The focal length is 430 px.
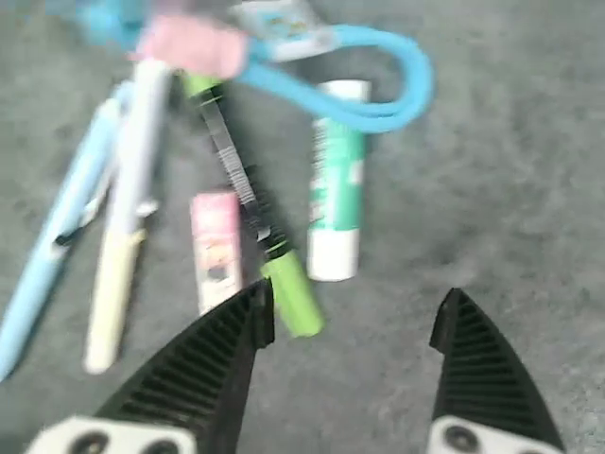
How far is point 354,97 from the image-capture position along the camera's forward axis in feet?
0.59

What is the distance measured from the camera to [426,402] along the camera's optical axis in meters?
0.22

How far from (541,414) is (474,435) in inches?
0.70

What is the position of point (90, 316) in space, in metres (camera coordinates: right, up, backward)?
(-0.100, -0.040, -0.194)

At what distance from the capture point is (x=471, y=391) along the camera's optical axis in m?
0.09

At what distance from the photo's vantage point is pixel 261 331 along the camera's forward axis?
120 millimetres

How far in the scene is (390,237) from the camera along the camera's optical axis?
202 mm

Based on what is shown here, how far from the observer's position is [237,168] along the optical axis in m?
0.19

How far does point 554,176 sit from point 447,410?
16.4 centimetres

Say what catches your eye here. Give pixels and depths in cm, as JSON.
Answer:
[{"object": "pink tag", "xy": [184, 43], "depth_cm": 13.6}, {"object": "small pink block", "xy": [216, 250], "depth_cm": 17.9}, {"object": "glue stick", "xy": [336, 181], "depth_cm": 17.6}]

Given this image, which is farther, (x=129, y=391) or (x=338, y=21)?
(x=338, y=21)

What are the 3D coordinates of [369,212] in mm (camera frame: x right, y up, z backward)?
(27, 7, -199)

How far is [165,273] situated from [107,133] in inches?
2.54

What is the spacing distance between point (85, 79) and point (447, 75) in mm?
154

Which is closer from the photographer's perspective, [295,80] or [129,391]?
[129,391]

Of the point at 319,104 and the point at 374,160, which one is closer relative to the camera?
the point at 319,104

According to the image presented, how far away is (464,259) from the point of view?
0.682 feet

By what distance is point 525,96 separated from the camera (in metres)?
0.20
